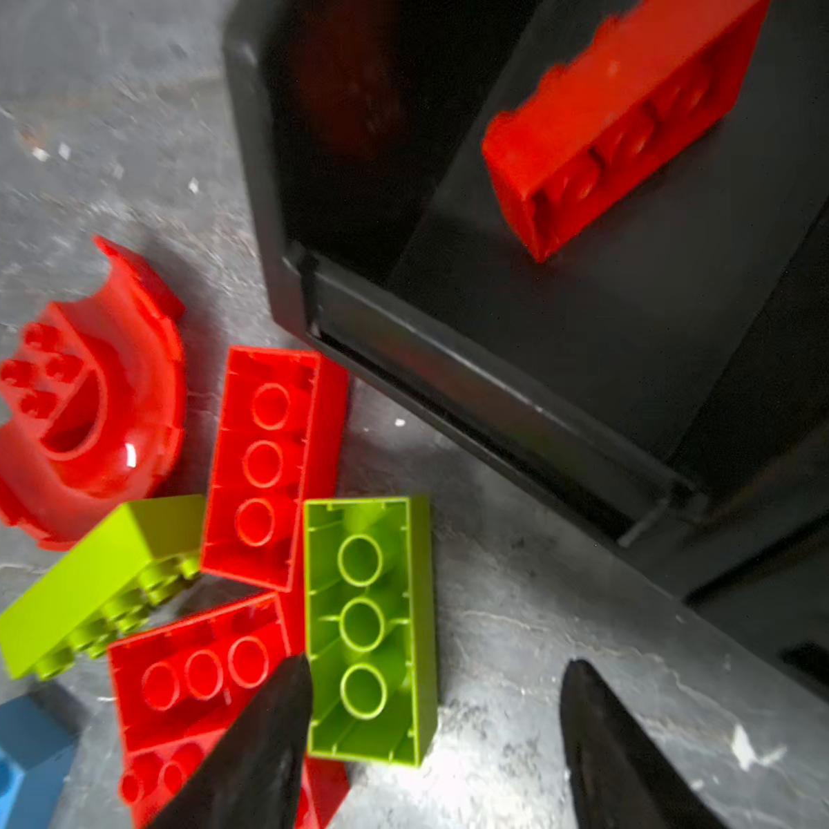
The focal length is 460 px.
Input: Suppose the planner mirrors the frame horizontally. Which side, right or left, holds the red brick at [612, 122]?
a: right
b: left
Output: b
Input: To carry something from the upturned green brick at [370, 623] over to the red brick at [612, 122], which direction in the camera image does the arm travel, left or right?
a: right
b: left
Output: a
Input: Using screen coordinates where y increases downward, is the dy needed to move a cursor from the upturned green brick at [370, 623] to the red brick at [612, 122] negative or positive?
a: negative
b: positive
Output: a
